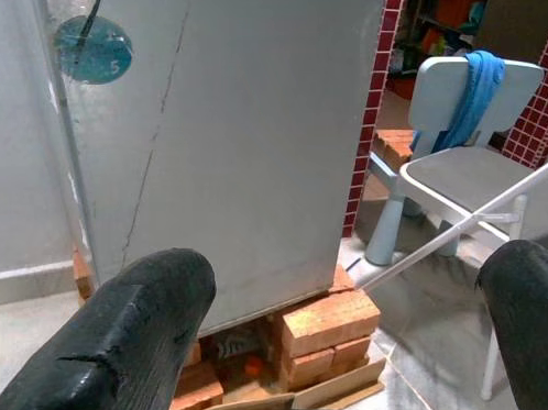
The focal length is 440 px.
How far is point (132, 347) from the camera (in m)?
0.067
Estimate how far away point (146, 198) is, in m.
0.589
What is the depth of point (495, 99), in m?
1.119
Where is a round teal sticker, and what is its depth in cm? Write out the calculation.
Location: (95, 56)
Endpoints: (92, 19), (92, 84)
Size in pixels = 84 - 19 = 65 px
Actual size ≈ 6.5 cm
Distance from the camera = focal length * actual size / size in pixels = 440 * 6.5 / 65 = 44.0 cm
